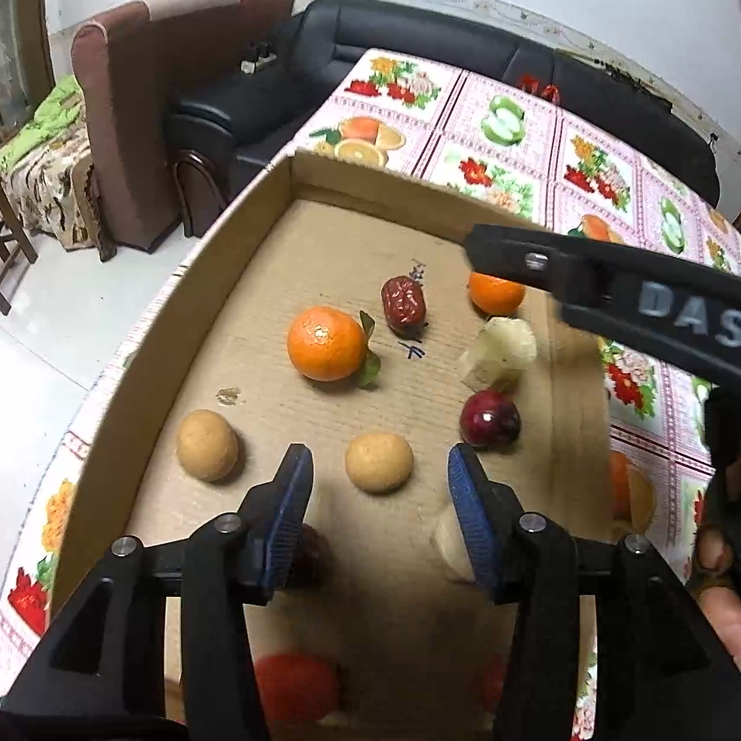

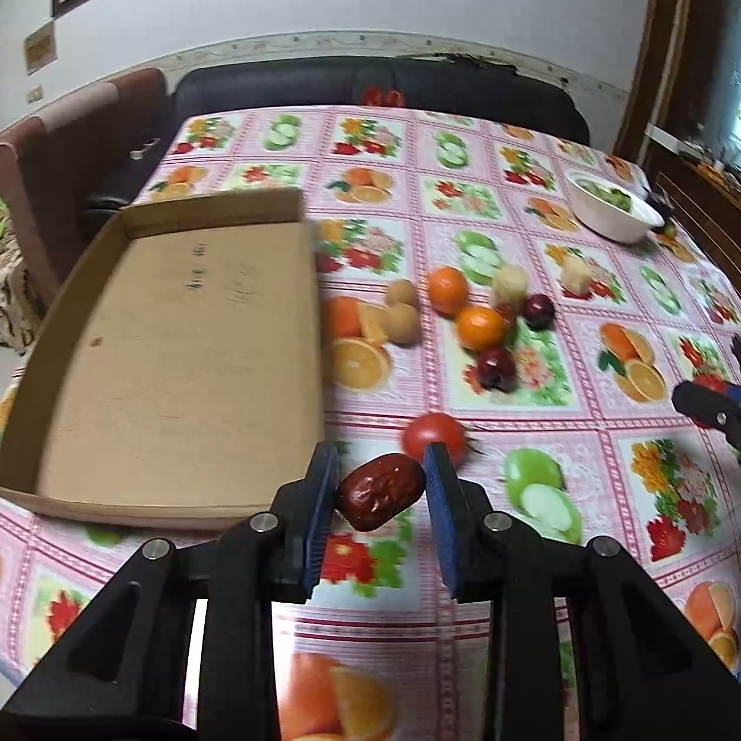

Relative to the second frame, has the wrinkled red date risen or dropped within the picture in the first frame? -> Risen
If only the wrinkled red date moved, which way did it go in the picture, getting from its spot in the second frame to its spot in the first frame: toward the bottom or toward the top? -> Toward the top
